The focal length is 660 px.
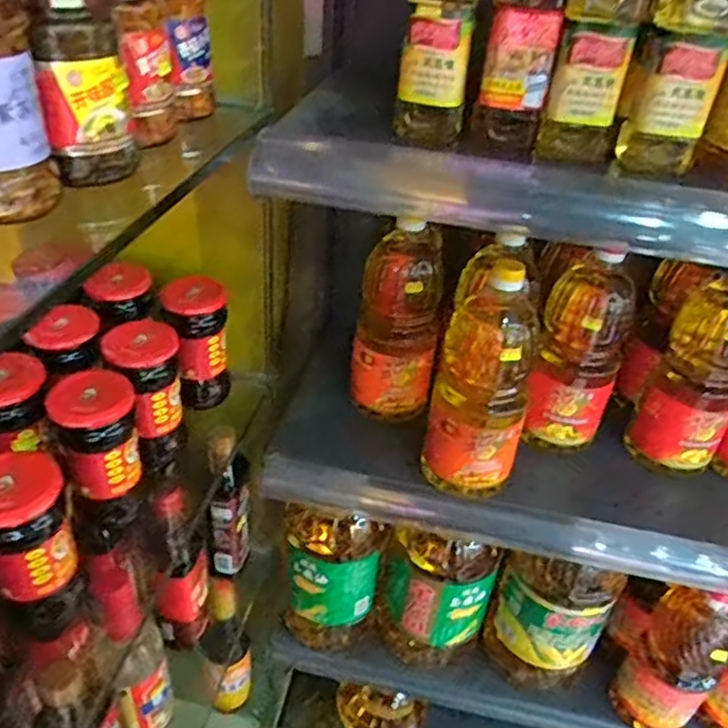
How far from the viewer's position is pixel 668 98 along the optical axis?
1.798 feet

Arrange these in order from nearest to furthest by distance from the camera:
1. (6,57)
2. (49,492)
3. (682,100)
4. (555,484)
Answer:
(6,57) → (49,492) → (682,100) → (555,484)

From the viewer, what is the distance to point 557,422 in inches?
31.67

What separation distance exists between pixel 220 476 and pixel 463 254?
409 millimetres

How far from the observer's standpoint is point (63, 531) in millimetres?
479

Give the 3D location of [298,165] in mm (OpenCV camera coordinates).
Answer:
(-64, -194, 646)

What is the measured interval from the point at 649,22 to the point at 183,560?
0.688m

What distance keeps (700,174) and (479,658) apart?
0.746 meters

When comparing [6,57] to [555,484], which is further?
[555,484]

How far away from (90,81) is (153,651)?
55.7 centimetres

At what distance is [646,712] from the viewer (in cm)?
90.0

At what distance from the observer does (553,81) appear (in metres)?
0.569

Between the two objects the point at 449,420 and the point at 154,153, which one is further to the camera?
the point at 449,420

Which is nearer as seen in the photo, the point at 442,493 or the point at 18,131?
the point at 18,131

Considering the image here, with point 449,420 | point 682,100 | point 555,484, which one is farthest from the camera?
point 555,484

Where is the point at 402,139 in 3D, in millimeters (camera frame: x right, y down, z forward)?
(37, -217, 638)

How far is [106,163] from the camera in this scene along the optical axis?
419mm

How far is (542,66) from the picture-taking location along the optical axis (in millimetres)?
573

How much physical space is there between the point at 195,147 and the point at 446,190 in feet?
0.731

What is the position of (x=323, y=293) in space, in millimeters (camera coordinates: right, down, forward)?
(-63, -110, 1030)

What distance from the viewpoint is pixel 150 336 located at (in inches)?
23.84

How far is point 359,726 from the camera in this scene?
3.573 feet

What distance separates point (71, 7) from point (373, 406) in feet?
1.918
